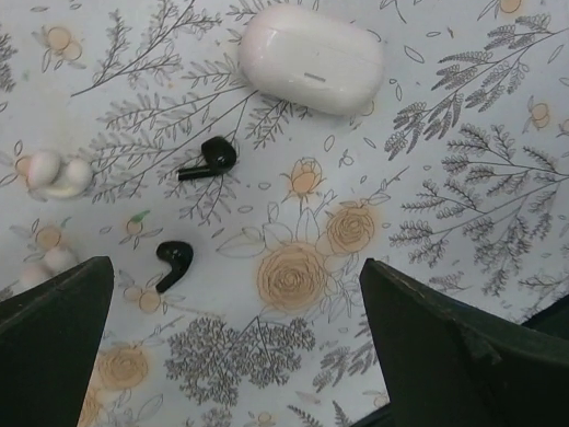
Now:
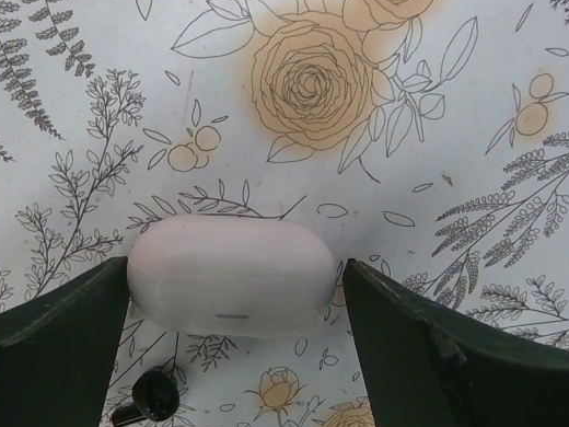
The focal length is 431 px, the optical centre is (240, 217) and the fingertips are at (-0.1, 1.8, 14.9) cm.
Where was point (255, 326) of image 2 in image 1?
[323, 94]
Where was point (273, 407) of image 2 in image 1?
[298, 193]
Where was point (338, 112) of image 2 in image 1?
out of view
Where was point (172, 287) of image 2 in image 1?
[280, 42]
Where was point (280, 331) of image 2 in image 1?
[331, 112]
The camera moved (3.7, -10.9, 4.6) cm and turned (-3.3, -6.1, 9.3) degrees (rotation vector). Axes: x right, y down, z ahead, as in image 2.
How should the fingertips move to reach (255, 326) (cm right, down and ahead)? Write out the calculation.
Match in image 1: (323, 94)
Lens distortion: small
Corrected for the turn = (323, 94) rotated by (3.3, 6.1, -9.3) degrees = (349, 47)
Parallax in y = 47 - 326 = -279 px
Pixels from centre = 47 - 217 = -170 px
Depth = (focal length * move down - pixels from centre * move ahead) / parallax = (431 * (-10.9) - (-170) * 4.6) / (-279) = (-4697.9 - (-782)) / (-279) = -3915.9 / (-279) = 14.0 cm
Right of the camera = (x - centre x) * depth / focal length = (255 - 240) * 14.0 / 431 = 0.5 cm
Down from the camera = (y - centre y) * depth / focal length = (326 - 217) * 14.0 / 431 = 3.5 cm
From the fingertips = (right, down, depth) - fingertips = (0.5, 3.5, 14.0) - (-0.1, 1.8, 14.9) = (0.6, 1.7, -0.9) cm
Would the fingertips close on that exact spot? yes
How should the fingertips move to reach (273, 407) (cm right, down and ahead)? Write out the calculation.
Match in image 1: (298, 193)
Lens distortion: small
Corrected for the turn = (298, 193) rotated by (3.3, 6.1, -9.3) degrees = (339, 154)
Parallax in y = 154 - 407 = -253 px
Pixels from centre = 154 - 217 = -63 px
Depth = (focal length * move down - pixels from centre * move ahead) / parallax = (431 * (-10.9) - (-63) * 4.6) / (-253) = (-4697.9 - (-289.8)) / (-253) = -4408.1 / (-253) = 17.4 cm
Right of the camera = (x - centre x) * depth / focal length = (273 - 240) * 17.4 / 431 = 1.3 cm
Down from the camera = (y - centre y) * depth / focal length = (407 - 217) * 17.4 / 431 = 7.7 cm
From the fingertips = (right, down, depth) - fingertips = (1.3, 7.7, 17.4) - (-0.1, 1.8, 14.9) = (1.4, 5.9, 2.5) cm
Would the fingertips close on that exact spot? no
